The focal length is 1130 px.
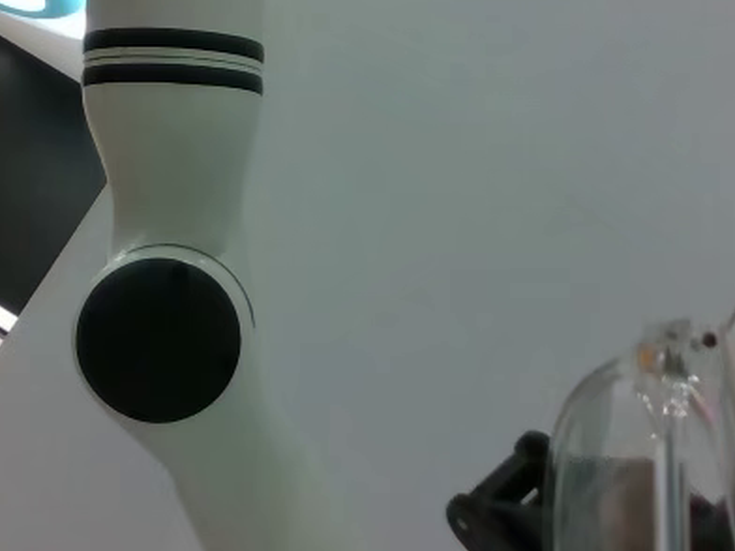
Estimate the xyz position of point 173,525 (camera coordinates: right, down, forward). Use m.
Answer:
(-0.122, 0.157, 0.720)

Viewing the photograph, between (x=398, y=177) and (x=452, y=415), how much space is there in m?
0.160

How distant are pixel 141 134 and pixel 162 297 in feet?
0.199

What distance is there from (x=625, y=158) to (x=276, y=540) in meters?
0.420

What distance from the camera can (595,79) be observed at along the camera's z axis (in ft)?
2.502

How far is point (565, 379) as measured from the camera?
2.423 ft

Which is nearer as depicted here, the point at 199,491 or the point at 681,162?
the point at 199,491

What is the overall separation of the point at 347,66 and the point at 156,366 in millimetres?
400

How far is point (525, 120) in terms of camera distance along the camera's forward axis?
2.490 feet

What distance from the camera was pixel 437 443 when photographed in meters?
0.733

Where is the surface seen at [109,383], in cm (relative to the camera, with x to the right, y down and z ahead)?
(-9.1, 3.8, 40.3)

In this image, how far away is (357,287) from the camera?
29.26 inches

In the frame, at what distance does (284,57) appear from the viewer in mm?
759

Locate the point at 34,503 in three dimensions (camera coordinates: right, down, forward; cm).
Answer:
(-20.9, 14.3, 71.9)

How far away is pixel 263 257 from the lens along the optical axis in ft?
2.437

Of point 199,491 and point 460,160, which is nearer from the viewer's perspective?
point 199,491

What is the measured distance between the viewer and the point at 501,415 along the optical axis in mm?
736

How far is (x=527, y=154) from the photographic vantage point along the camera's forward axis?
756 mm

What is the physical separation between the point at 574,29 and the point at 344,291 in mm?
237

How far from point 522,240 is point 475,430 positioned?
0.417 feet
